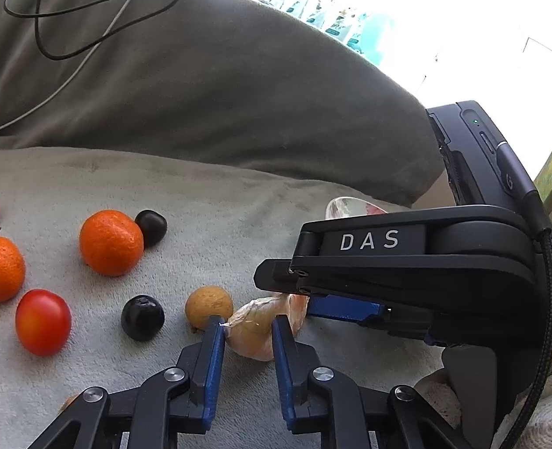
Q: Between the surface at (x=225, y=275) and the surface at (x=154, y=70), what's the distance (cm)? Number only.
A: 21.8
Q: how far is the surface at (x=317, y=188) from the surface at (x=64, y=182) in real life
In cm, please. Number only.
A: 29.2
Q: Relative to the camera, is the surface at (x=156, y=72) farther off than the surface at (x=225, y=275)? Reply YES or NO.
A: YES.
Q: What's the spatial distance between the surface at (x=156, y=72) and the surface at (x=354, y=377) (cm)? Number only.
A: 32.2
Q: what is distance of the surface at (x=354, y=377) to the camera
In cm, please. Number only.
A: 15.7
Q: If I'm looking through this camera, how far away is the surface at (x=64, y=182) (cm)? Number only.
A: 17.3
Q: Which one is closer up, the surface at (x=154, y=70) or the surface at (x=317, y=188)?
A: surface at (x=154, y=70)
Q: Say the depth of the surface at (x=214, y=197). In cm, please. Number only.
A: 24.3
